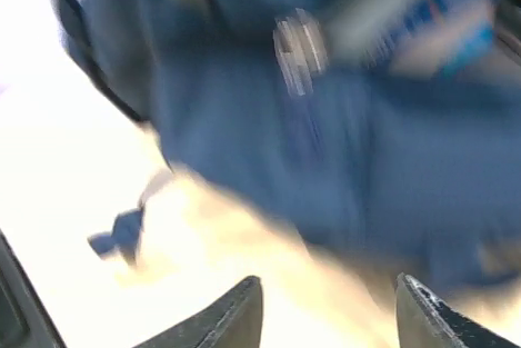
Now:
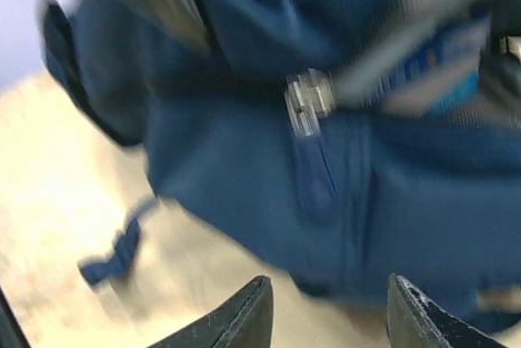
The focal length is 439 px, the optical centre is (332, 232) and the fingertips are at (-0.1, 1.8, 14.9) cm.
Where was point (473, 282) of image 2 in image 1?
[477, 235]
